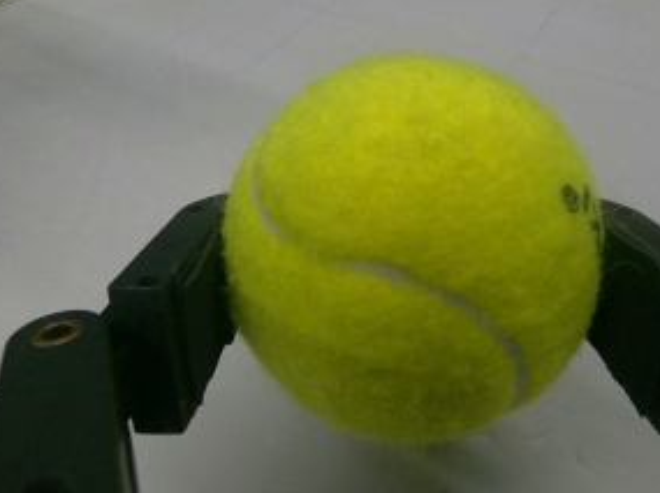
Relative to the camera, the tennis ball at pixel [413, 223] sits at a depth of 0.05 meters.
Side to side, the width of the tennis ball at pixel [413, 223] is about 0.05 meters.
